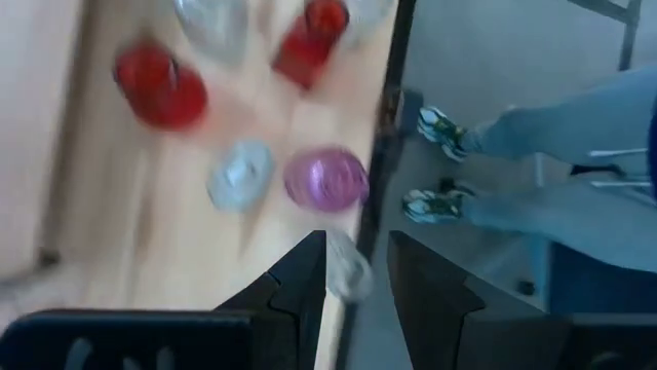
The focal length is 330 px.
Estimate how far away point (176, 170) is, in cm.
33.5
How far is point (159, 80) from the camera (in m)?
0.238
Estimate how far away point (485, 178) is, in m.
1.418
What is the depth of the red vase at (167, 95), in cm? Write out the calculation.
Real size ≈ 7.9 cm
Edges: (118, 58), (198, 118)
Size in the image = √((198 - 118)² + (118 - 58)²) = 100 px
Distance = focal length × real size / size in the image = 330 × 7.9 / 100 = 26.1 cm
